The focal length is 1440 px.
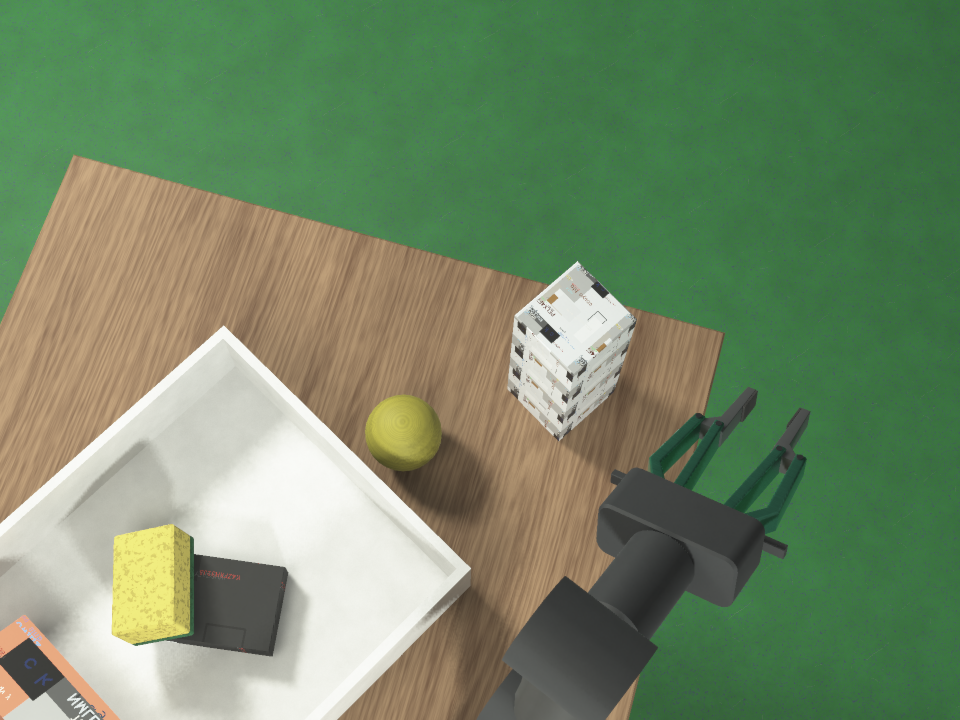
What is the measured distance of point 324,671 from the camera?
3.998ft

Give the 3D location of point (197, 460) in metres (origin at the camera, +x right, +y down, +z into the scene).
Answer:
(-0.250, 0.089, 1.279)

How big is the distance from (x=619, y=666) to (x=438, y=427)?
58.3 centimetres

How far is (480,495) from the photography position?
127.4 centimetres

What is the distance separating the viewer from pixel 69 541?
49.32 inches

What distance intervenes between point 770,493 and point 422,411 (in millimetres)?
848

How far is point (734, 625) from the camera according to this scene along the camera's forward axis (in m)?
1.889

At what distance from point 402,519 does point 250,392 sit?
199mm

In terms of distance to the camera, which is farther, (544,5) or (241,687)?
(544,5)

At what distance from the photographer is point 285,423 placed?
129.1 centimetres

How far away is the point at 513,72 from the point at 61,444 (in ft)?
3.594

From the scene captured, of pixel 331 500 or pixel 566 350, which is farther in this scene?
pixel 331 500

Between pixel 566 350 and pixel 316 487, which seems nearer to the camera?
pixel 566 350

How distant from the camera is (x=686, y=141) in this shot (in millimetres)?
2125

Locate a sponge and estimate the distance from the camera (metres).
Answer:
[153,585], 1.176 metres

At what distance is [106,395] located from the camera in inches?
51.21

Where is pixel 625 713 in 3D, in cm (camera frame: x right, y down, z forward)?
(12.2, 29.7, 121.3)

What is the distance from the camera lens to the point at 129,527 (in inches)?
49.51
